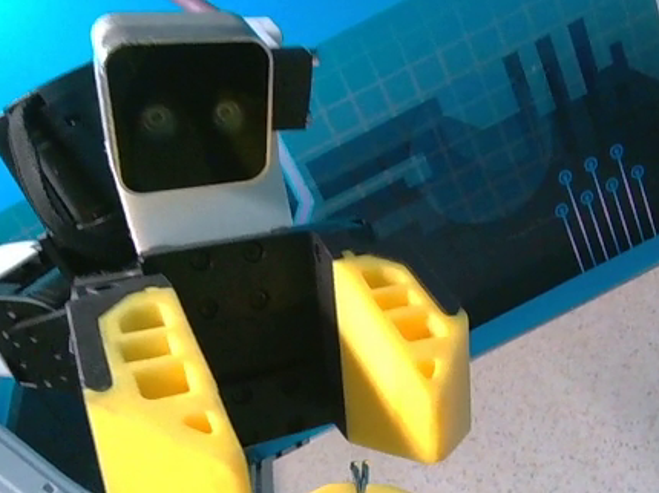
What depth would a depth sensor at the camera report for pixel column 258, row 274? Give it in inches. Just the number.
7.2
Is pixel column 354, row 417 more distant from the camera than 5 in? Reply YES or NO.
YES
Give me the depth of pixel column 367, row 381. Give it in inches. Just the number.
6.2
